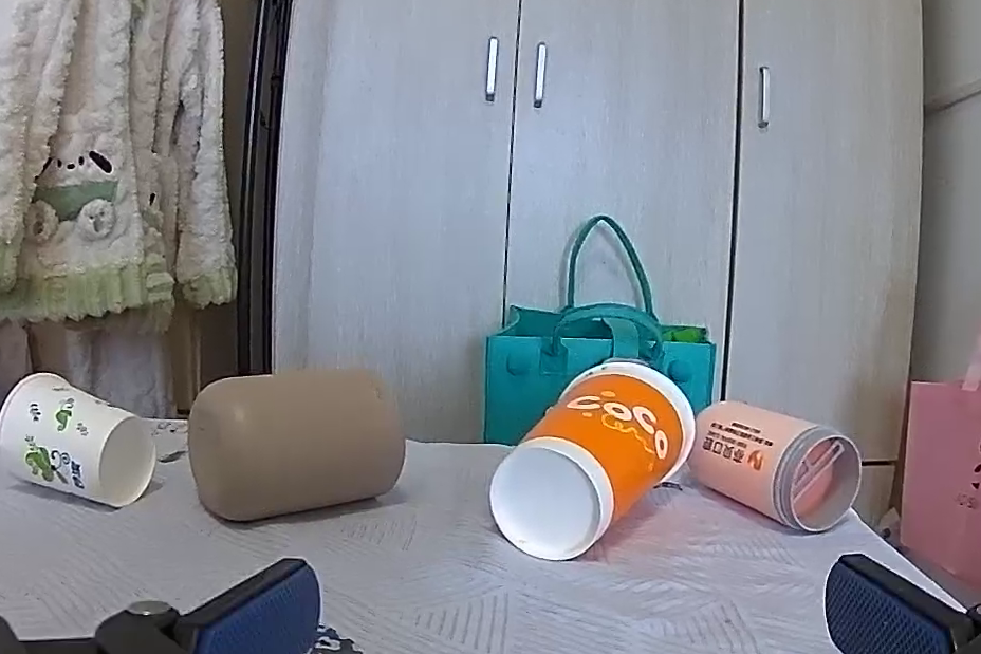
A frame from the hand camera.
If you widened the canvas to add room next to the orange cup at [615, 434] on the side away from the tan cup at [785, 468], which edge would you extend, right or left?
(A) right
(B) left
(B) left
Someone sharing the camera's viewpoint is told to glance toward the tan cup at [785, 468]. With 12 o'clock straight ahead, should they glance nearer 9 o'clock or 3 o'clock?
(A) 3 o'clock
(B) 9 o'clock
(A) 3 o'clock
